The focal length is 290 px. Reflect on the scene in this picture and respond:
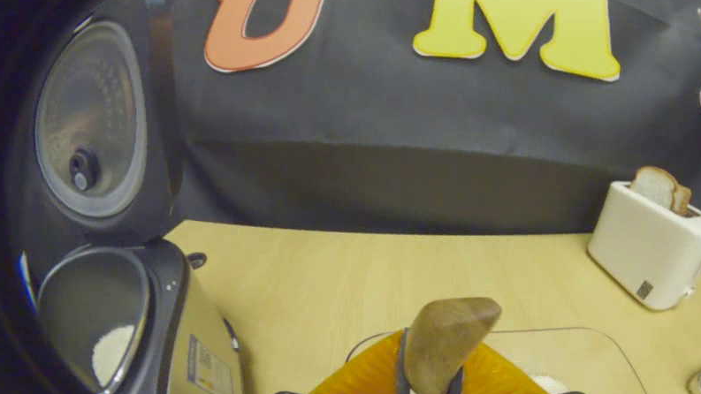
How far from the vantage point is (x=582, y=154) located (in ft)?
1.236

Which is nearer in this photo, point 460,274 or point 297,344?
point 297,344

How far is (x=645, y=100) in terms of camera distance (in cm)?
28.0

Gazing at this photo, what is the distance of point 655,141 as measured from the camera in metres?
0.299

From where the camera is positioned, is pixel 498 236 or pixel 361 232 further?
pixel 361 232

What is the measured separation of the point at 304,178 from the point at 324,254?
0.615 feet

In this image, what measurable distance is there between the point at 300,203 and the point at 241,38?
439mm

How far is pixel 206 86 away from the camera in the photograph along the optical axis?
565mm

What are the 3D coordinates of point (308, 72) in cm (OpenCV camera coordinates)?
(-8.9, -26.0, 49.4)

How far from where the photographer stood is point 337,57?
1.542ft

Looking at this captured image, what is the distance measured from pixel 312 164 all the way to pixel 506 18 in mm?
461

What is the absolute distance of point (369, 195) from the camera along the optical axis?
0.546 meters

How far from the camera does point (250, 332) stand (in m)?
0.312

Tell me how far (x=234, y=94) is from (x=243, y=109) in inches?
1.83

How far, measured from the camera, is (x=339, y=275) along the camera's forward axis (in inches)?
16.35

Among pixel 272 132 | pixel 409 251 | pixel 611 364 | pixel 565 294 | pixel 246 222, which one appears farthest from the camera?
pixel 246 222

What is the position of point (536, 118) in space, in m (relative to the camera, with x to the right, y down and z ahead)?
(0.292, -0.157, 0.391)

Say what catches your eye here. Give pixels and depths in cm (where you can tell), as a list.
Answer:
- clear rice container [605, 376]
- wooden spoon [443, 349]: 7.3 cm
- toaster [655, 243]: 23.5 cm
